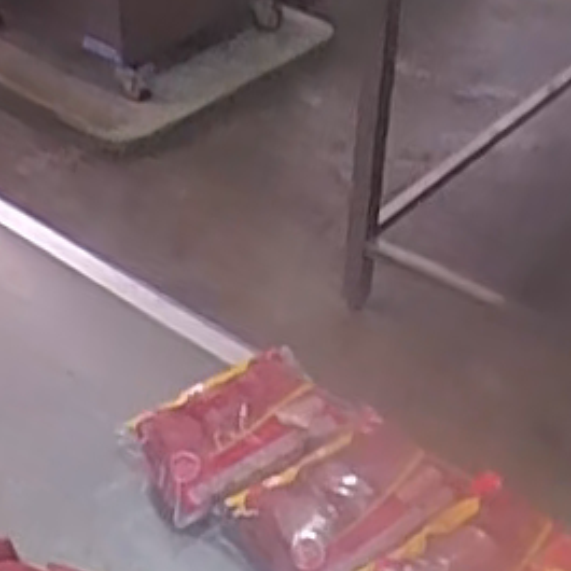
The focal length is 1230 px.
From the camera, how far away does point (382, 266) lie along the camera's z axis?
6.650 feet

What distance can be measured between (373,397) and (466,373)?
0.627ft

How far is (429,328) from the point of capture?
2002mm

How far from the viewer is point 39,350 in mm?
935

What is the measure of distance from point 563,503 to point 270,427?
138.2cm

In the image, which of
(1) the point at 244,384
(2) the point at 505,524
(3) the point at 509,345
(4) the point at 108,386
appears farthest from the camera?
(3) the point at 509,345

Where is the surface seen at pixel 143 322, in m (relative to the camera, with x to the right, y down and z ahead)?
(-0.110, 0.028, 0.955)

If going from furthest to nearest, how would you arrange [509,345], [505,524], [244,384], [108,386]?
[509,345] > [108,386] > [244,384] > [505,524]

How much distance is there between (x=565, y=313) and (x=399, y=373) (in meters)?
0.335

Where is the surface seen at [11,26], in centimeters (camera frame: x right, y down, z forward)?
(-62.3, -58.6, 284.3)

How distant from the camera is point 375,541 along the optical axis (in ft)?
2.505

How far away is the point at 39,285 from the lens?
993 mm

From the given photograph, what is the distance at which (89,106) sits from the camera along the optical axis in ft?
8.205

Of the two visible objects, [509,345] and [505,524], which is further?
[509,345]

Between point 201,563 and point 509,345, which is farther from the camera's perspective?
point 509,345

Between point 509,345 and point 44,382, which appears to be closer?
point 44,382

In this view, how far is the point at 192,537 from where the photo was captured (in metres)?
0.795

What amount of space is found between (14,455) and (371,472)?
256 mm

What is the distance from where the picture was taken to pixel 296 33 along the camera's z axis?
9.472 feet

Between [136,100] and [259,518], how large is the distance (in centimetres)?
183.7

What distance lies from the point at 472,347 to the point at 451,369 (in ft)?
0.217

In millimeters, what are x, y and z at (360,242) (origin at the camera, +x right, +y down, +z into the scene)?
(121, -68, 2009)

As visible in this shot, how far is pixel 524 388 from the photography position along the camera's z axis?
1971 millimetres
